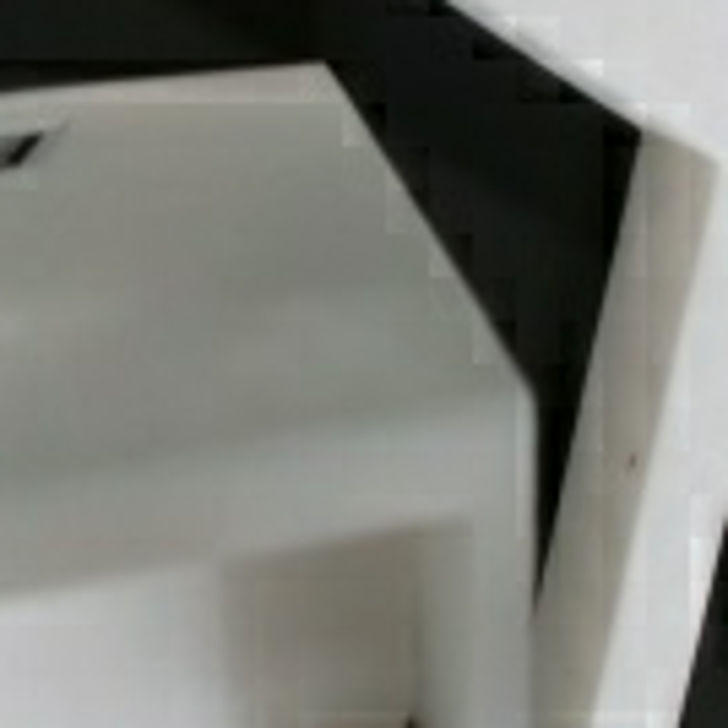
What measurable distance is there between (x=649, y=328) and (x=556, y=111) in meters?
0.034

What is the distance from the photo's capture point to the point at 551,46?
158mm

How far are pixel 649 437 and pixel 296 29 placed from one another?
0.088 m

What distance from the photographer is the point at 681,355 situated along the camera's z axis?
174 mm

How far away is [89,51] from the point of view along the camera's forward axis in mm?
169

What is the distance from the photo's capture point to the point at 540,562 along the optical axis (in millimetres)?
208

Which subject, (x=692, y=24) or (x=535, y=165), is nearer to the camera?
(x=692, y=24)

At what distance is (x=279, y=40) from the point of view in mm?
177

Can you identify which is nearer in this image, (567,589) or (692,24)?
(692,24)

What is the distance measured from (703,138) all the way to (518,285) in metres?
0.045

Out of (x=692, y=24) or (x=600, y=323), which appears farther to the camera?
(x=600, y=323)

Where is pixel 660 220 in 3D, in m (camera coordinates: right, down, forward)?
(0.065, -0.018, 0.186)

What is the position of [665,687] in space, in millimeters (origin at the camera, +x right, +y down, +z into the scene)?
(66, 40, 185)

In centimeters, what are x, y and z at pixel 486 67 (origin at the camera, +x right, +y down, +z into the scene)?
(2.7, -3.7, 18.8)

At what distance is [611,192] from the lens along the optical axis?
0.198 meters

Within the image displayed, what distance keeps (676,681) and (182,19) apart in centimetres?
13.1

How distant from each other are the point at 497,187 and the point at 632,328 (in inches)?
1.38

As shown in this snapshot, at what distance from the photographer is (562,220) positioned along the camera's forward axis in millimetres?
197

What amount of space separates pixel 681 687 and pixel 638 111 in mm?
73

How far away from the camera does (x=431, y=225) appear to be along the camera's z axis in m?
0.190

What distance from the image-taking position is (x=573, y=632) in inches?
7.61
